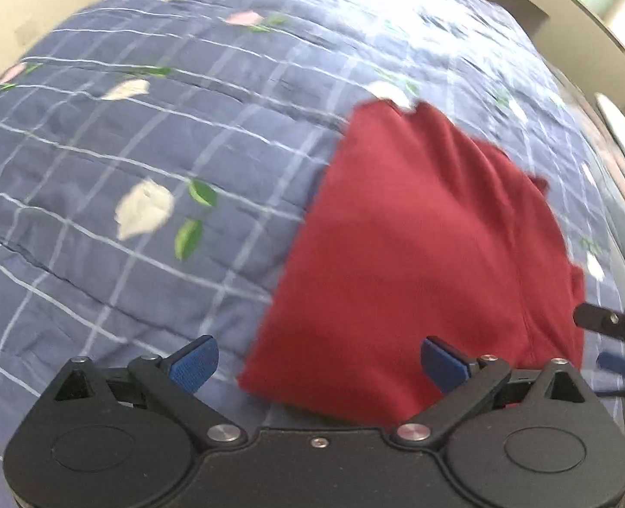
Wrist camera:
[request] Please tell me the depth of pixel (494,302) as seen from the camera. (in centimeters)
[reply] 19.8 centimeters from the camera.
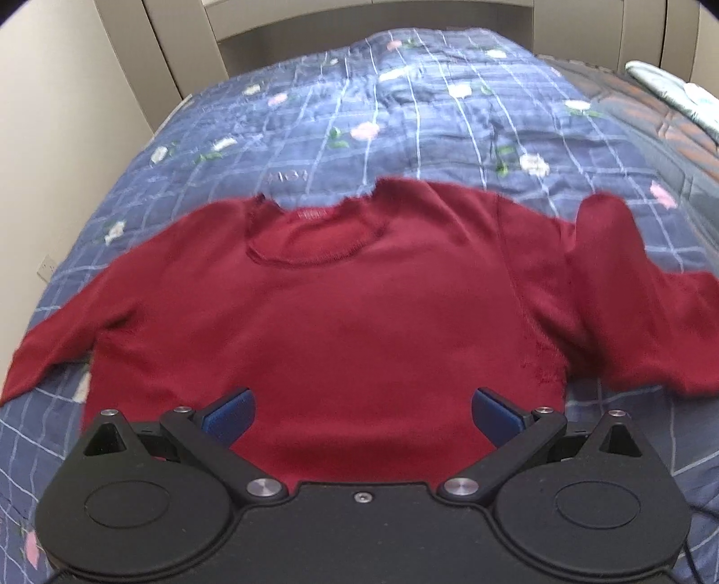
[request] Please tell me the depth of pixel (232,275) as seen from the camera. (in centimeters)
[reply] 30.9 centimeters from the camera.
